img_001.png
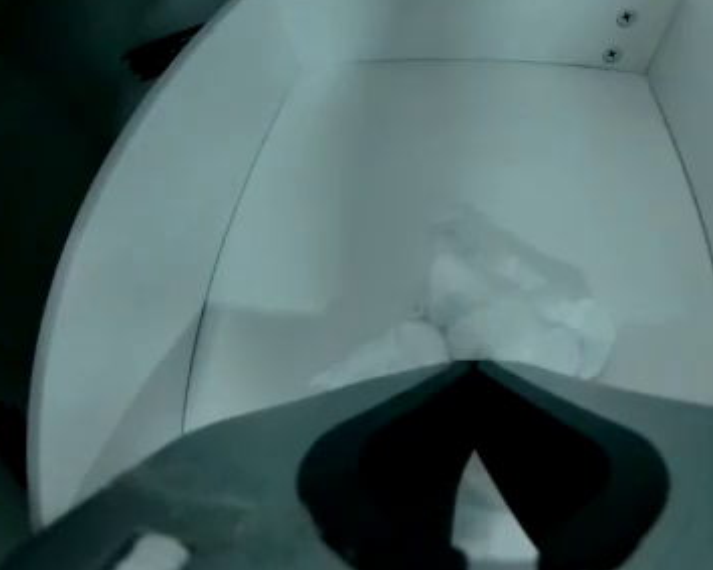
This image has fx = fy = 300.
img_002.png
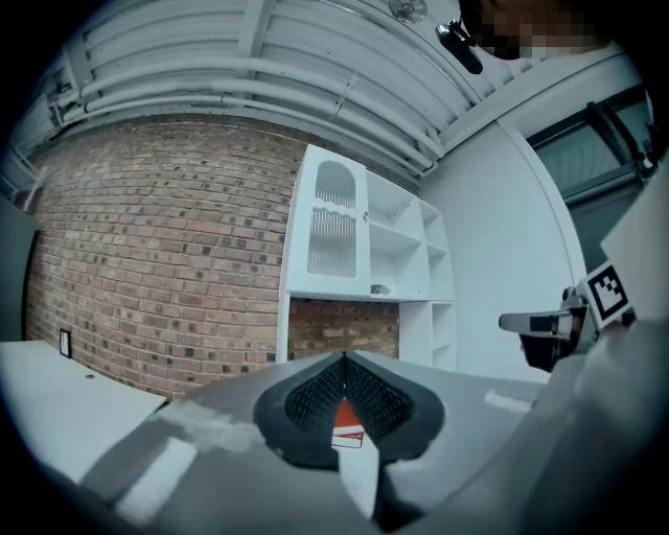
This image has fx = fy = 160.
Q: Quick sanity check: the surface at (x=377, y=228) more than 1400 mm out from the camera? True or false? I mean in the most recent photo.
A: false
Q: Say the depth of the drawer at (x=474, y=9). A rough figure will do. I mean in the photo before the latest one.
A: 132 mm
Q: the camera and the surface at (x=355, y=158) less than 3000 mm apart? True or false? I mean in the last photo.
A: true
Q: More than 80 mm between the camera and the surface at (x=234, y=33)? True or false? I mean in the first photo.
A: true
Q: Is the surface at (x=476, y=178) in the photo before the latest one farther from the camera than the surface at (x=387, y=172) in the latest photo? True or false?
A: false
